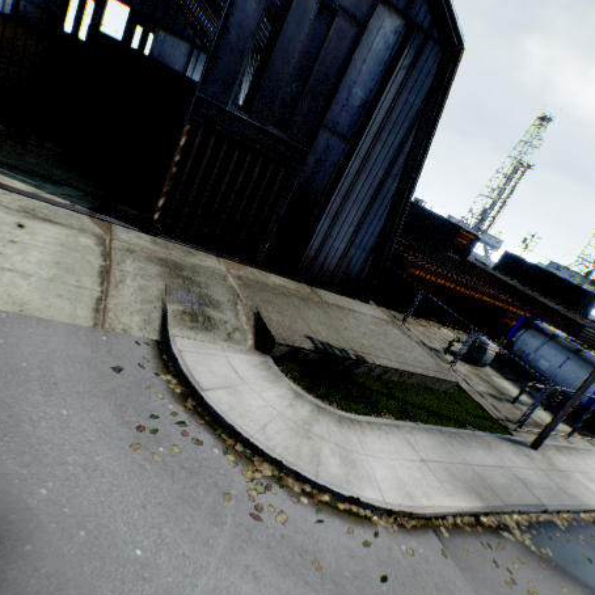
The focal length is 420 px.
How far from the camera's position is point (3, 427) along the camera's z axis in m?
6.36

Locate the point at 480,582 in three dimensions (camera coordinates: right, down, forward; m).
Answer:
(3.54, 5.55, 8.10)

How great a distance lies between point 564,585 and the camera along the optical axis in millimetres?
9218

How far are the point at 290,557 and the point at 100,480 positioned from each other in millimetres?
3241

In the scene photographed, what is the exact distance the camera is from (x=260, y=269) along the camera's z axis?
17484mm

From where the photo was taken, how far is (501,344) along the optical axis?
21.9m

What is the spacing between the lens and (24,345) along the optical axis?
26.9ft

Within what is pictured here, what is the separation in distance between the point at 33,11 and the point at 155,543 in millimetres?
59857

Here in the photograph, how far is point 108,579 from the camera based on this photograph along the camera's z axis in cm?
514

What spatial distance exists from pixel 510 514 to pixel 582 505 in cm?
391

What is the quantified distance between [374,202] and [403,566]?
14.2 metres

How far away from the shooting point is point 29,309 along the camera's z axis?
9196 mm

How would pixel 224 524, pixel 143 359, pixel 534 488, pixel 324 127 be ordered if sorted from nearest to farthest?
pixel 224 524
pixel 143 359
pixel 534 488
pixel 324 127

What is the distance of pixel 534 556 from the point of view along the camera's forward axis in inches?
380

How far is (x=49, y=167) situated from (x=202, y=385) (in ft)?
43.7

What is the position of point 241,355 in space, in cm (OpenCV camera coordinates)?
(-154, 161, 1139)

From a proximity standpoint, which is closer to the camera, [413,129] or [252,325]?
[252,325]

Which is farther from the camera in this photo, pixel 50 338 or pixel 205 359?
pixel 205 359

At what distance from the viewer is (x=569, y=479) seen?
14035 mm

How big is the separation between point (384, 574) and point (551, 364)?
19.6 meters

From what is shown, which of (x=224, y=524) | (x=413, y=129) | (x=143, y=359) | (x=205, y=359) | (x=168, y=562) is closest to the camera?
(x=168, y=562)

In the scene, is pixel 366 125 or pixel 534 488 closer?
pixel 534 488

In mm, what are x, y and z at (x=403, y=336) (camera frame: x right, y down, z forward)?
(4586, 1722, 18404)
